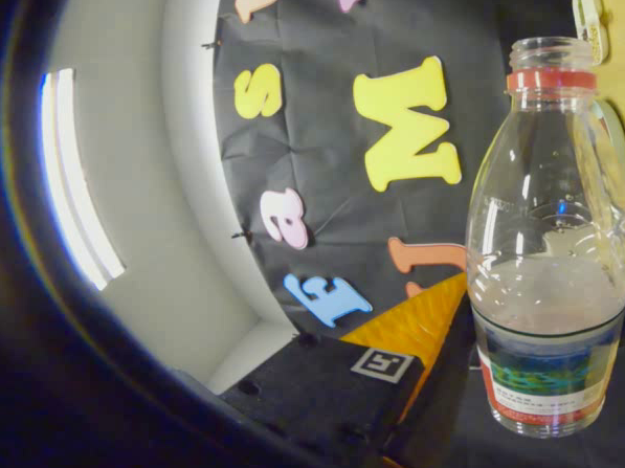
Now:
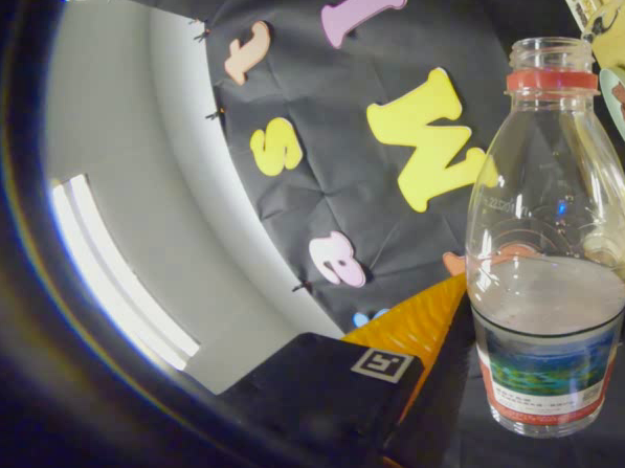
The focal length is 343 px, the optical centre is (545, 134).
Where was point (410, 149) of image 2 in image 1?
[386, 127]
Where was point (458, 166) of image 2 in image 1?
[427, 157]
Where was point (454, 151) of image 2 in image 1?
[428, 141]
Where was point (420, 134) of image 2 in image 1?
[399, 116]
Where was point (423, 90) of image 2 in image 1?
[414, 74]
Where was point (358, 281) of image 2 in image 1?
[299, 243]
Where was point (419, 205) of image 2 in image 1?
[379, 184]
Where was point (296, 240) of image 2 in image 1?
[250, 187]
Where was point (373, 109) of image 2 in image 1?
[361, 79]
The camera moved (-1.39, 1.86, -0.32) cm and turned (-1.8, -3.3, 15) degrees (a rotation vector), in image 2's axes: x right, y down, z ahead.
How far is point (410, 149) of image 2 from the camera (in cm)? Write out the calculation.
Same point in image 1: (386, 127)
Lens distortion: too large to triangulate
Depth: about 87.0 cm
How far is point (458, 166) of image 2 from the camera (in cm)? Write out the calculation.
Same point in image 1: (427, 157)
Lens distortion: small
With the camera's turn undone = (427, 157) rotated by (1.8, 3.3, -15) degrees = (457, 173)
Shift in y = 173 - 166 = 7 px, too small to triangulate
Depth: about 86.3 cm
